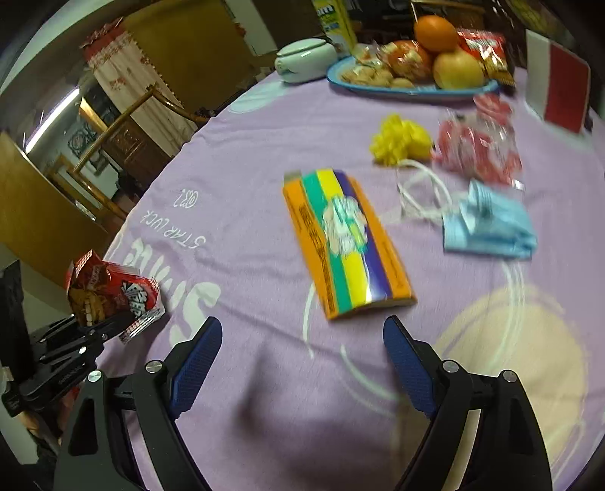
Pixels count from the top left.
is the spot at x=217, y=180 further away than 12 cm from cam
Yes
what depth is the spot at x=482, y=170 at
13.2 cm.
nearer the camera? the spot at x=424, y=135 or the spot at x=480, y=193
That's the spot at x=480, y=193.
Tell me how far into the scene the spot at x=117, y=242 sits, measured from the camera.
About 31.8 cm.
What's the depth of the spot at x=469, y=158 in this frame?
12.7 cm, roughly.
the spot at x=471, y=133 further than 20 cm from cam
No
